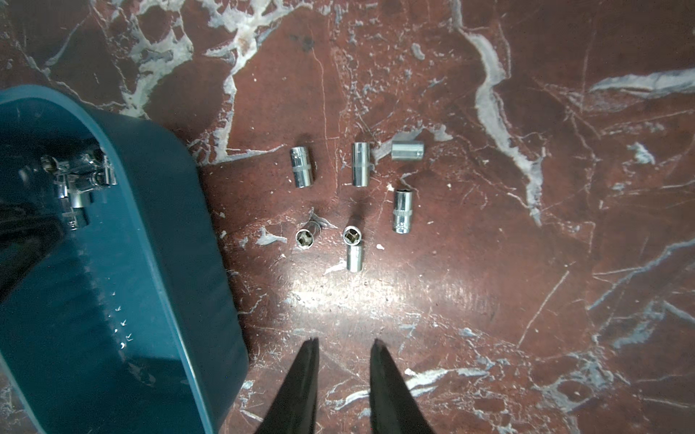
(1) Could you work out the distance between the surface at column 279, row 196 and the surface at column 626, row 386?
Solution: around 10.6 inches
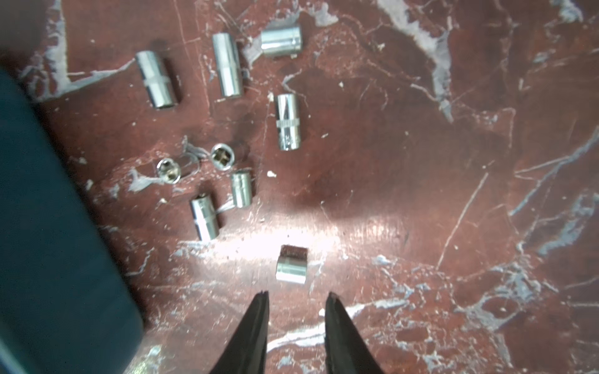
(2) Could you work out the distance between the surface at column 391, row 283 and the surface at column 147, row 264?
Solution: around 6.8 inches
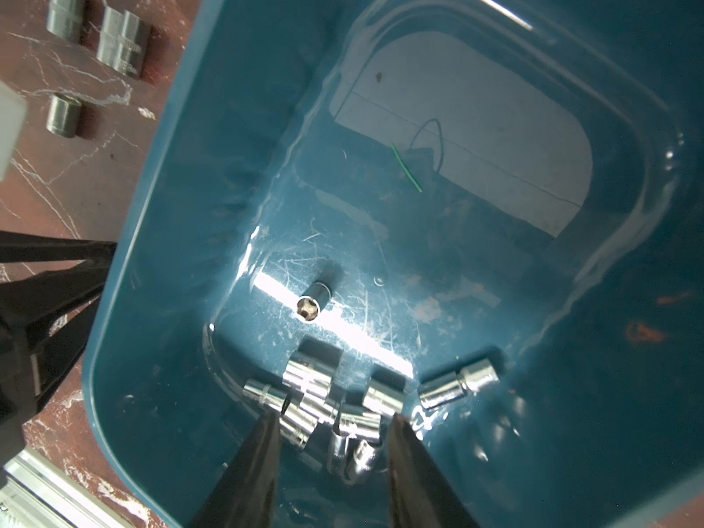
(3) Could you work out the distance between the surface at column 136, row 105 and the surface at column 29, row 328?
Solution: around 4.5 inches
